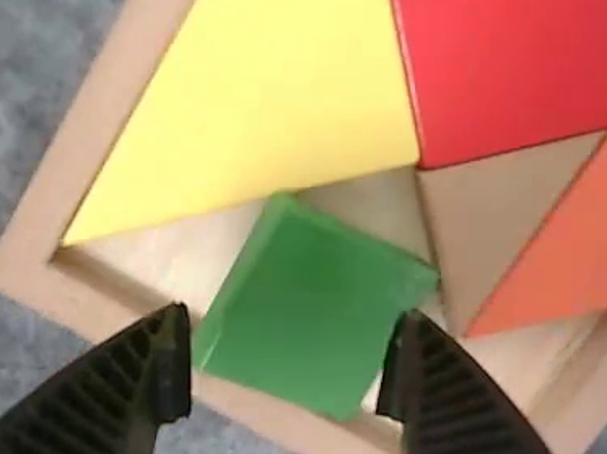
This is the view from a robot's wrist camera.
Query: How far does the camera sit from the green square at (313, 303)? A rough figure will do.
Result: 14 cm
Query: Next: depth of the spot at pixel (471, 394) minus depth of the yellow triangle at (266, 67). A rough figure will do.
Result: -3 cm
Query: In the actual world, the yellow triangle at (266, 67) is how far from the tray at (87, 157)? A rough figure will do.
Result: 4 cm
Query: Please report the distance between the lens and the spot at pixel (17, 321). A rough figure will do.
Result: 15 cm
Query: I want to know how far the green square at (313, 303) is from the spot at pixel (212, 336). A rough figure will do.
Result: 2 cm
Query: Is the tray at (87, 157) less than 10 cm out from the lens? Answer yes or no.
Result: no
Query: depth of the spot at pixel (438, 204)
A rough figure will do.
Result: 14 cm
